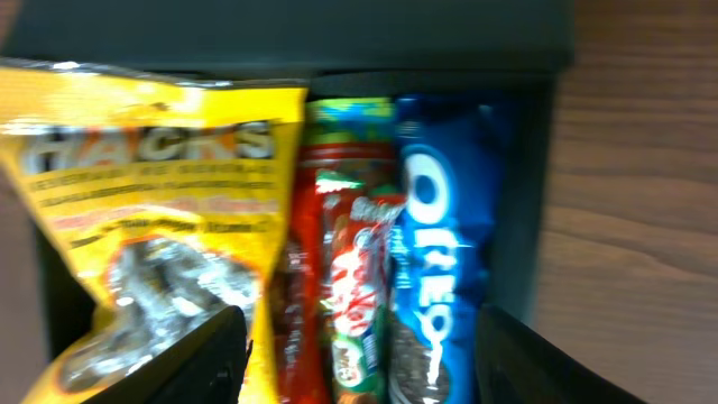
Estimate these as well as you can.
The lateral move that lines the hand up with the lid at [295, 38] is 2.1 cm to the left.
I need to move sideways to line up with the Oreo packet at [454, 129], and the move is 3.9 cm to the right.
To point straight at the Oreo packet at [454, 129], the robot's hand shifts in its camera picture up.
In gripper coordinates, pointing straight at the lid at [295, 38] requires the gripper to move up.
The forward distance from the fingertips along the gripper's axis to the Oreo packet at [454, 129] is 7.2 cm.
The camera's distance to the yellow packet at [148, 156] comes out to 13.6 cm.
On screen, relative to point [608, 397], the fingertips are higher.
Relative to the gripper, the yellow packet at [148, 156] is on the left.
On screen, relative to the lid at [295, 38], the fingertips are lower.
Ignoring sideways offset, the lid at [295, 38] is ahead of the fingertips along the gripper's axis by 6.2 cm.
